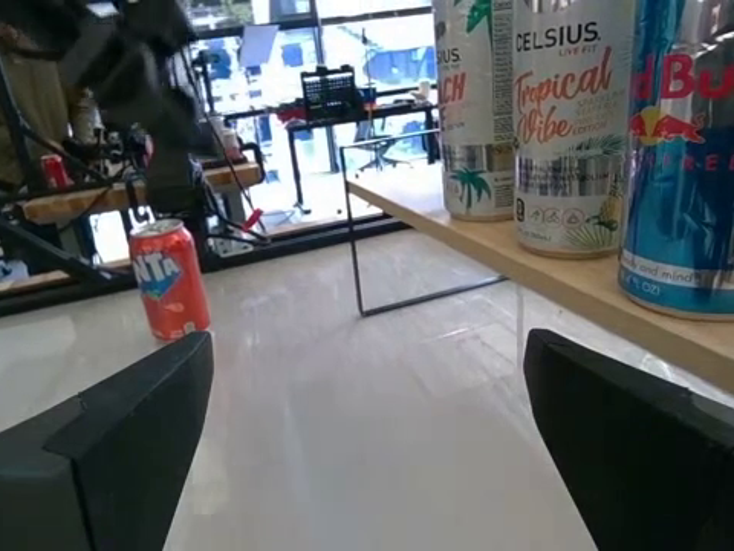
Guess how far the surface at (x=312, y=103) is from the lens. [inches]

Somewhere near 148.0 in.

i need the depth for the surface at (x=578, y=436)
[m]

Maybe 0.090 m.

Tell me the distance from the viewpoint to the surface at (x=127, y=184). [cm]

The surface at (x=127, y=184) sits about 150.1 cm away.

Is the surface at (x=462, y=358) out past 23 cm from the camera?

Yes

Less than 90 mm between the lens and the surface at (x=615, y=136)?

No

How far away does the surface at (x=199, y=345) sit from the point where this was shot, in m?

The surface at (x=199, y=345) sits about 0.097 m away.

